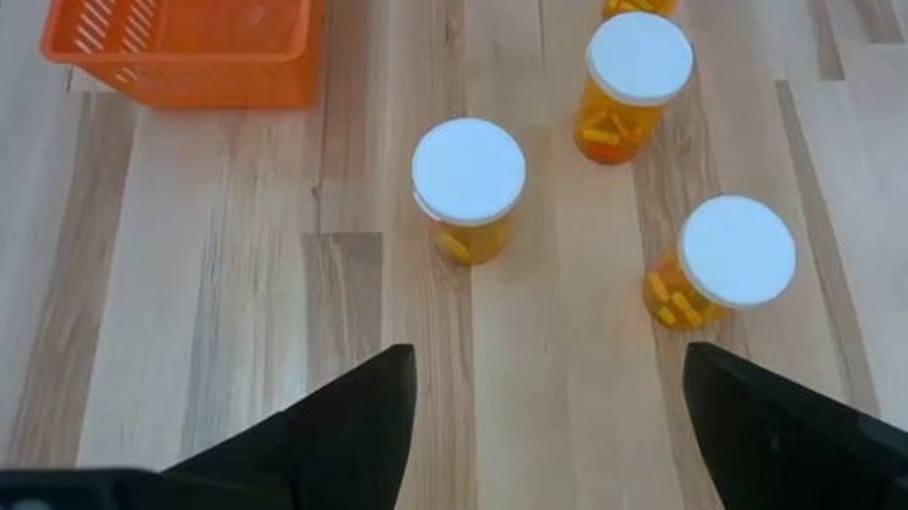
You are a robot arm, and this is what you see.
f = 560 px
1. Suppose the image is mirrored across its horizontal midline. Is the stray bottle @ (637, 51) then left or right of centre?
right
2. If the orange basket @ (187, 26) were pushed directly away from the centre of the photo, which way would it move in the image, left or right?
left
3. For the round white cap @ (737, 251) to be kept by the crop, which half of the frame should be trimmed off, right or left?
left
